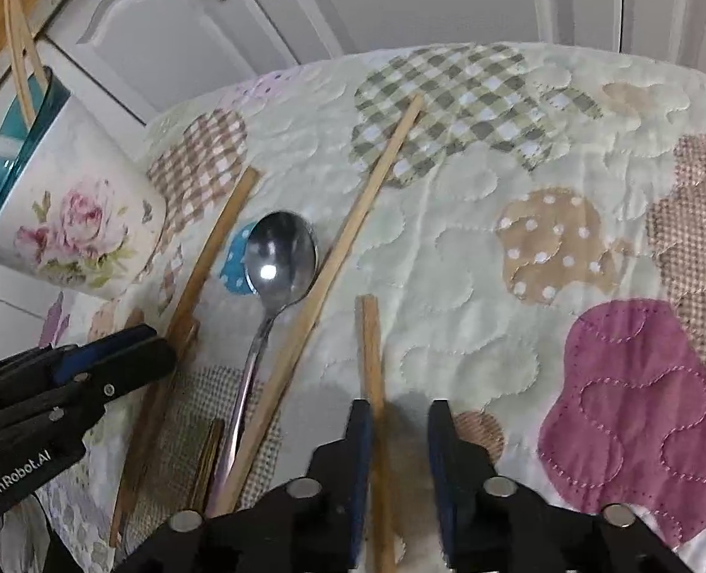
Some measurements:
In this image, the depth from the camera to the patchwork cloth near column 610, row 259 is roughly 118 mm.
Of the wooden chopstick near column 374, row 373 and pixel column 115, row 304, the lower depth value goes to the wooden chopstick near column 374, row 373.
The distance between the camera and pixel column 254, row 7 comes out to 418 mm.
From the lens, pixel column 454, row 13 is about 369 mm away.
